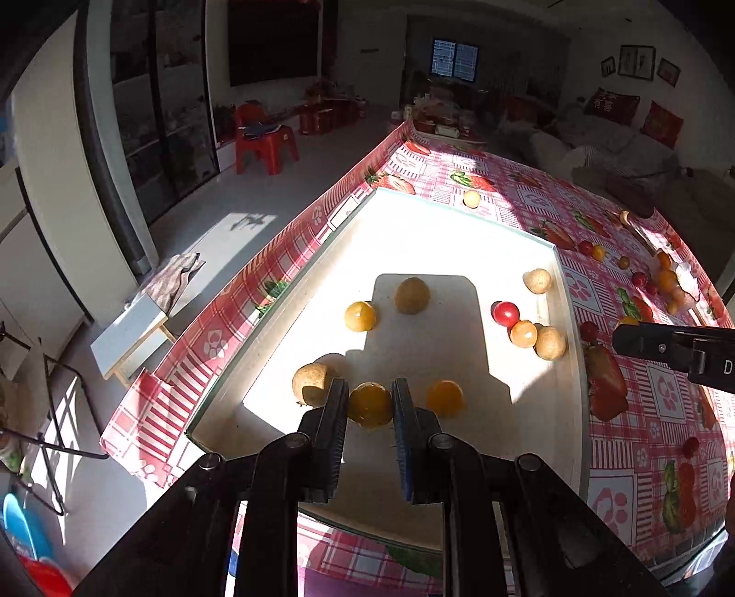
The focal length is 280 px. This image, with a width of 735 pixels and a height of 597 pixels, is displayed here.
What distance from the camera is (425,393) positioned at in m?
0.169

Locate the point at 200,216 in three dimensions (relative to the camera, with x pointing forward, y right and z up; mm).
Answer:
(1335, -965, 551)

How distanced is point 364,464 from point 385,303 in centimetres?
12.0

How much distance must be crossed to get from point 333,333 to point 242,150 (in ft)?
6.910

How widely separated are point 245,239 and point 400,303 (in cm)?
123.4

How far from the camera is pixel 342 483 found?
12.9 cm

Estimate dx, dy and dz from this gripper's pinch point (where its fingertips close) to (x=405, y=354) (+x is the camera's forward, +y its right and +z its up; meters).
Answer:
(0.057, 0.024, 0.008)

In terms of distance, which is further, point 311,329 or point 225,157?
point 225,157

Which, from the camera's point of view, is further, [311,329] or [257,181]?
[257,181]

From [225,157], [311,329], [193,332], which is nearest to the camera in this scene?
[193,332]

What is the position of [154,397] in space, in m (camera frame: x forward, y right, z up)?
(0.112, -0.113, -0.044)

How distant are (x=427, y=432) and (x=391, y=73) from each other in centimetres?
547.8

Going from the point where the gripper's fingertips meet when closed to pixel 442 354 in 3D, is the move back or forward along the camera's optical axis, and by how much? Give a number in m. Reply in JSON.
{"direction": "forward", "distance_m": 0.059}

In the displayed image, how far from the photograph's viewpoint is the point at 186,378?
133 mm

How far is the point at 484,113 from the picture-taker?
10.989ft

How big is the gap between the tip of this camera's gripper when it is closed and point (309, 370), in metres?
0.037

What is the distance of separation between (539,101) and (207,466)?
14.549 feet

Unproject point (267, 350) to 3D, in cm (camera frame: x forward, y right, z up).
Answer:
(16.9, -6.5, -2.3)

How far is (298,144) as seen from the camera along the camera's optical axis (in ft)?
7.478

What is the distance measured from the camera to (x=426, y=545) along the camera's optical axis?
108 millimetres

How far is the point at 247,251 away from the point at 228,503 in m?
1.256

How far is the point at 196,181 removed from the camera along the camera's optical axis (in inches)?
59.40

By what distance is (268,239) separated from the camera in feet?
4.014

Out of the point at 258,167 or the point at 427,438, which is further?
the point at 258,167

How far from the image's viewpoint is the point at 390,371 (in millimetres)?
178

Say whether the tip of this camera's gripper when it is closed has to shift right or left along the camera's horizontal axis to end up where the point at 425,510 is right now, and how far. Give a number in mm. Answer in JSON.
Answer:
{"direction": "right", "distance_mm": 29}

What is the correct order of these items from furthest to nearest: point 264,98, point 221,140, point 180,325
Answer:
point 264,98 → point 221,140 → point 180,325
